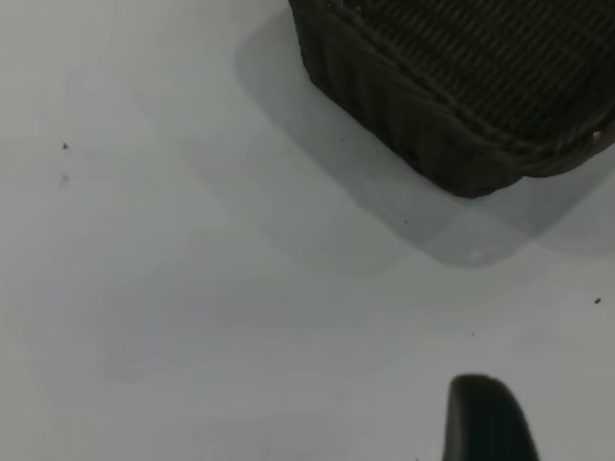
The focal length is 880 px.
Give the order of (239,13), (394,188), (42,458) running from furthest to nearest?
(239,13) > (394,188) > (42,458)

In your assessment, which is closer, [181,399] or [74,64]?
[181,399]

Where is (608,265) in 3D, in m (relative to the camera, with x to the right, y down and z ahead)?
(0.161, 0.019, 0.479)

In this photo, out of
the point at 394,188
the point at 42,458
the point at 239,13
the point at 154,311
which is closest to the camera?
the point at 42,458

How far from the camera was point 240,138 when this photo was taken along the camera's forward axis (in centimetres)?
50.5

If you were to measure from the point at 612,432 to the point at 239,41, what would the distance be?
0.993 feet

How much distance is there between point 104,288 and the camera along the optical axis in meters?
0.459

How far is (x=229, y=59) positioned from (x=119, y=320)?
17.5cm

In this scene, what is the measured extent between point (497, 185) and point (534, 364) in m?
0.094

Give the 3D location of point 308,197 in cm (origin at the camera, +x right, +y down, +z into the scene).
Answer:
(0.1, -1.8, 49.0)

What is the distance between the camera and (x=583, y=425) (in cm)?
43.8

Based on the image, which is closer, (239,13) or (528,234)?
(528,234)

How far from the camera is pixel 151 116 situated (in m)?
0.509

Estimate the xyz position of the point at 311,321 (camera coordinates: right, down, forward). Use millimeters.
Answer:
(2, 47, 456)

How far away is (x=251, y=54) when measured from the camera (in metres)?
0.533

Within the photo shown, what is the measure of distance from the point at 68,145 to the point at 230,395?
0.173 metres

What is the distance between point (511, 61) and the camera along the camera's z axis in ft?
1.739

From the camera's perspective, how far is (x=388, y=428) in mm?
432

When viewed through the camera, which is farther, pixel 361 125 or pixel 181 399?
pixel 361 125

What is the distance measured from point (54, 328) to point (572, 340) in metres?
0.264

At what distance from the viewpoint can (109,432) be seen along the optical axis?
0.425 m

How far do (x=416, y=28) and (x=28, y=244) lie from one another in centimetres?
25.8

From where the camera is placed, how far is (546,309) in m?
0.465
